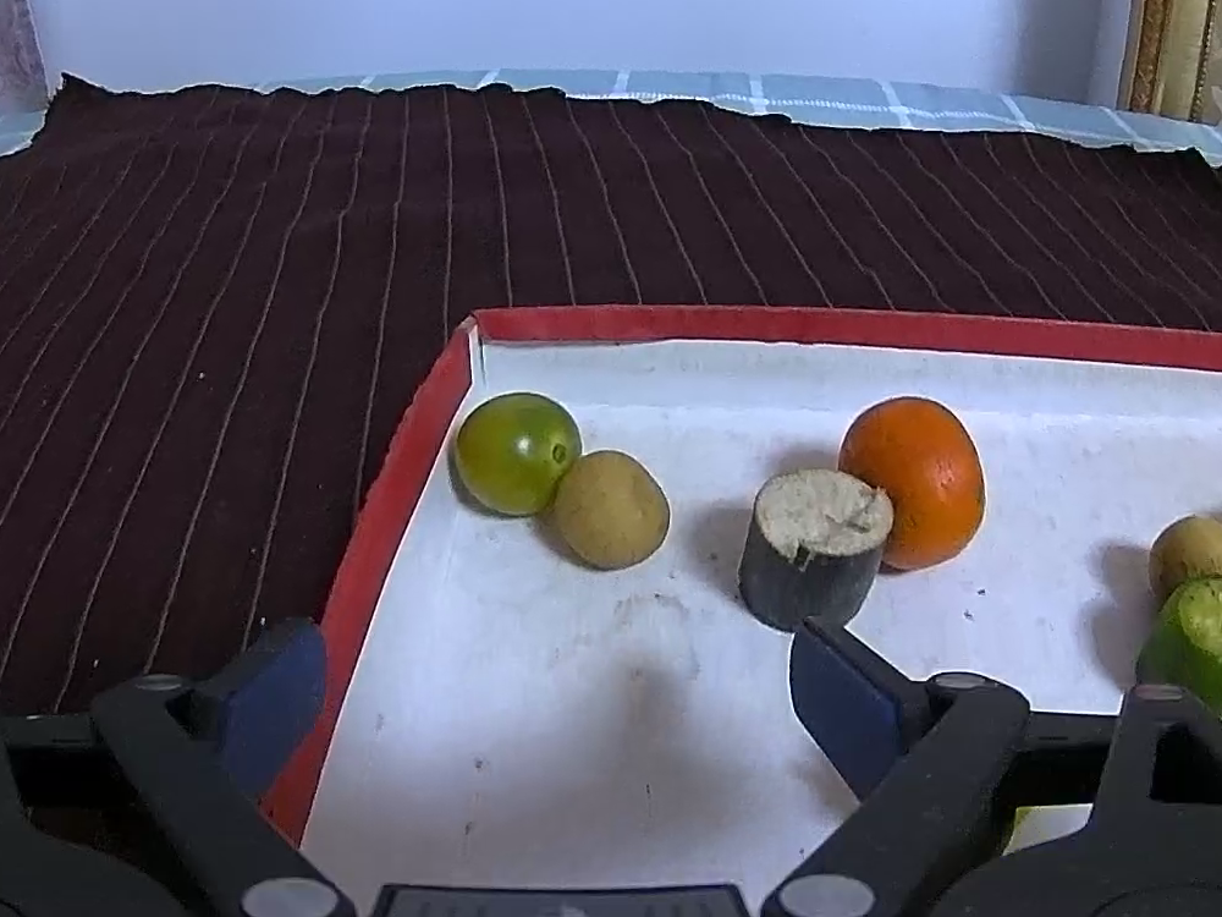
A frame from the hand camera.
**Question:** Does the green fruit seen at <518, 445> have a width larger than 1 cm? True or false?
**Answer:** True.

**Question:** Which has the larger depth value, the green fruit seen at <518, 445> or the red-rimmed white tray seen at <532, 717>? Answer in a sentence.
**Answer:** Between the green fruit seen at <518, 445> and the red-rimmed white tray seen at <532, 717>, the object deeper in the scene is the green fruit.

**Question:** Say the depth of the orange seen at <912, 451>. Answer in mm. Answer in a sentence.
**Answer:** The orange seen at <912, 451> has a depth from the camera of 212 mm.

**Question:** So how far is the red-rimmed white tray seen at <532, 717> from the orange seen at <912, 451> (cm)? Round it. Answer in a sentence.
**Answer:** In the real scene, the red-rimmed white tray seen at <532, 717> and the orange seen at <912, 451> are separated by 11 cm, point to point.

